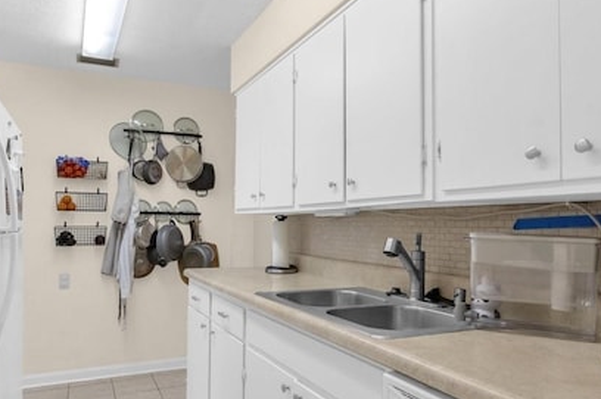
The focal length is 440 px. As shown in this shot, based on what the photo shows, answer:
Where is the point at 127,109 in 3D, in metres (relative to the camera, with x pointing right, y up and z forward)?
(-1.50, 0.77, 3.74)

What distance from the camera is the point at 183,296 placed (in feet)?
12.7

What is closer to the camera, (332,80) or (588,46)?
(588,46)

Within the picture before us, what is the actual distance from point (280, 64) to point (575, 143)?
68.7 inches

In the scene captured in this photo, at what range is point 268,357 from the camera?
1.72 m

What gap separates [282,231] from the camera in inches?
117

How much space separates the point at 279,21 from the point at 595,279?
1960 mm

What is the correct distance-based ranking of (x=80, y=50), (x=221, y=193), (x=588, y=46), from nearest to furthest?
(x=588, y=46), (x=80, y=50), (x=221, y=193)

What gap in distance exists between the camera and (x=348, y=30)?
6.42 feet

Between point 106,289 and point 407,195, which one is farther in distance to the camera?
point 106,289

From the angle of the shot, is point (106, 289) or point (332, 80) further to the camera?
point (106, 289)

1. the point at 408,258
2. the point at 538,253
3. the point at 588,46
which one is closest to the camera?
the point at 588,46

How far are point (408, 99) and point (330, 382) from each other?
98cm

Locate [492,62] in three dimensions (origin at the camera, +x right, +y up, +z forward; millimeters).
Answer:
(532, 380, 1308)

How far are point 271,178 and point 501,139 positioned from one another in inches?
59.5

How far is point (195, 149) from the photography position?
395 cm

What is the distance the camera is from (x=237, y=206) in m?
3.09

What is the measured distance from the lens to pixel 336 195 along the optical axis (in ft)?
6.57

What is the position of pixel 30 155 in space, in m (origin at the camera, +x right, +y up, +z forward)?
(-2.14, 0.35, 3.35)

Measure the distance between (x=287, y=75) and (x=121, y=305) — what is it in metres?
2.43

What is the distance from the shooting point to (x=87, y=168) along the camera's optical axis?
11.4 ft

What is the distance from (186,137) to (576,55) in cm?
330

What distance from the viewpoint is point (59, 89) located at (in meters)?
3.51
